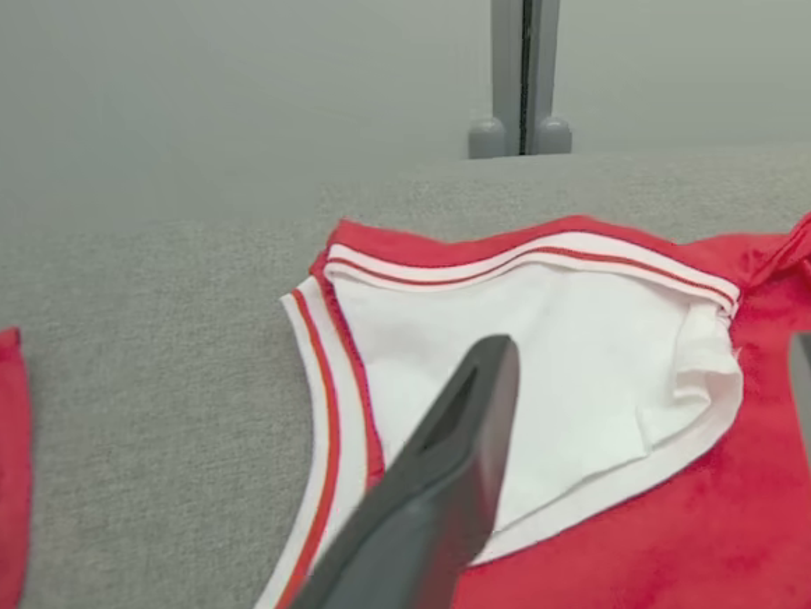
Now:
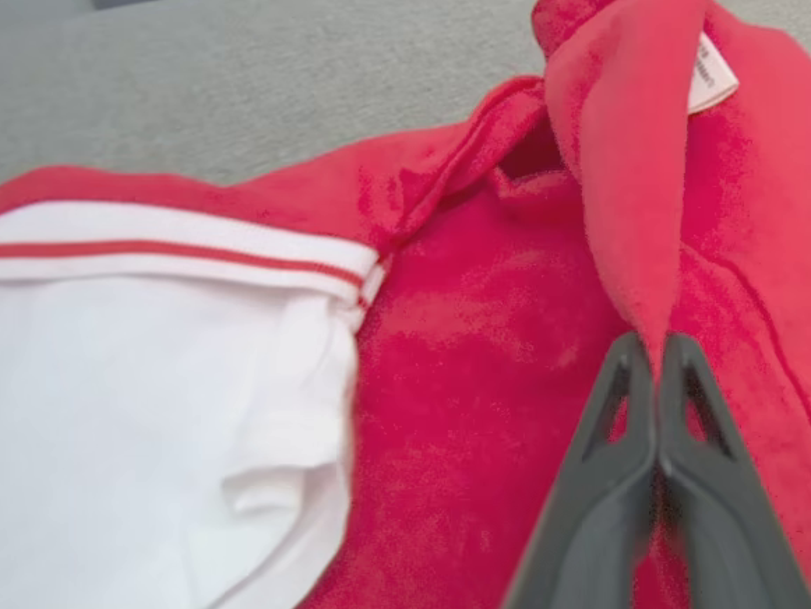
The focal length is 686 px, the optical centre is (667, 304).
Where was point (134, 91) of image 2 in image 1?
[570, 199]
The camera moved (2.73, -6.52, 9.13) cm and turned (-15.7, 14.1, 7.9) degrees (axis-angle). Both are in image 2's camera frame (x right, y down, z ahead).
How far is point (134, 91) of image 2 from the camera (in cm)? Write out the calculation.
Match in image 1: (570, 199)
Lens distortion: too large to triangulate
Depth by eye ≈ 22.4 cm
